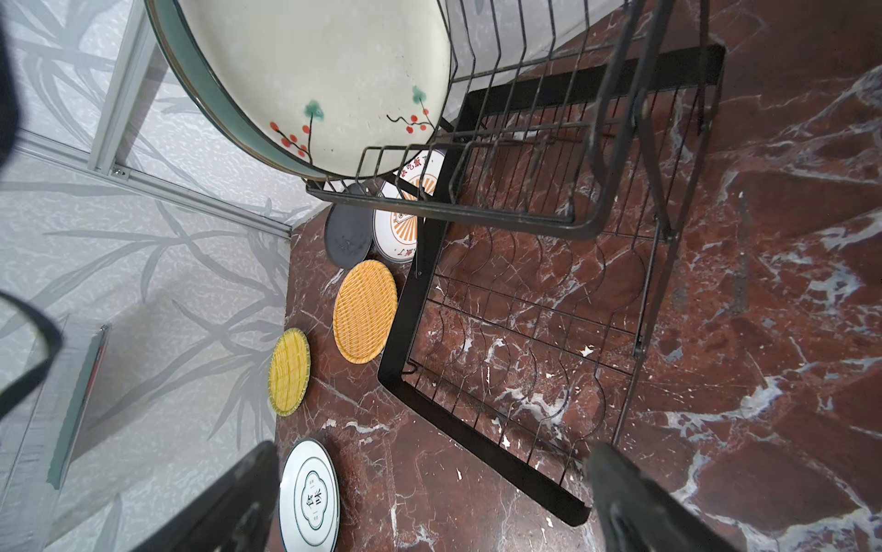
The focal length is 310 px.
How much more forward travel do the fingers need to be level with the cream floral plate at (335,71)? (Unit: cm) No need to be exact. Leave out the unit.
=> 25
To grab the cream floral plate at (335,71), do I steer left or right?
=> left
